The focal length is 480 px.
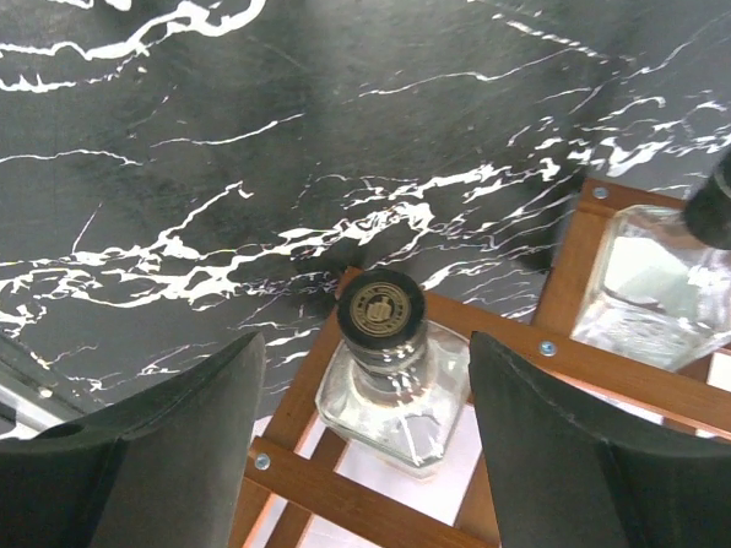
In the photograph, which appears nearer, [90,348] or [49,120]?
[49,120]

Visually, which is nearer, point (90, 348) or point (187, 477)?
point (187, 477)

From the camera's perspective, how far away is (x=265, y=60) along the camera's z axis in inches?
6.10

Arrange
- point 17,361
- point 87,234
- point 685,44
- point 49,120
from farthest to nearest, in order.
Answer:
1. point 17,361
2. point 685,44
3. point 87,234
4. point 49,120

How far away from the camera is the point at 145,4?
0.129 meters

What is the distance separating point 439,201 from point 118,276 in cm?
16.1

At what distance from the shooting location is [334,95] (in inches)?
6.90

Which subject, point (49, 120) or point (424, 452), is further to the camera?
point (424, 452)

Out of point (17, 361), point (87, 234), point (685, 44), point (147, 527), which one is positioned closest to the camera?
point (147, 527)

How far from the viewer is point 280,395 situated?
1.337ft

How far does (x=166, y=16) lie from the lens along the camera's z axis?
0.134 m

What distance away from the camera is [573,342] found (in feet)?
0.790

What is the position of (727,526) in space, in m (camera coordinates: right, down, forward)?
(0.035, 0.025, 0.046)

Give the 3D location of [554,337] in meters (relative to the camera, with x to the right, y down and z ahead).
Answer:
(0.097, 0.033, 0.244)

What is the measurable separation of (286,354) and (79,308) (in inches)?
5.98

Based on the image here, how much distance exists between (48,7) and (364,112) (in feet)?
0.339

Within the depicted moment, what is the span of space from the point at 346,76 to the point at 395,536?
0.622ft

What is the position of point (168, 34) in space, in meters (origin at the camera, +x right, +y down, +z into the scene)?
(-0.057, -0.069, 0.138)

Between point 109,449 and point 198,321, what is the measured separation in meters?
0.220

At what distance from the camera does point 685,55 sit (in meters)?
0.223

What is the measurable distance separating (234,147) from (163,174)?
0.028 meters

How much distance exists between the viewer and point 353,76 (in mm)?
172

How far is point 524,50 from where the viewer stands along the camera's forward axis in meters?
0.188
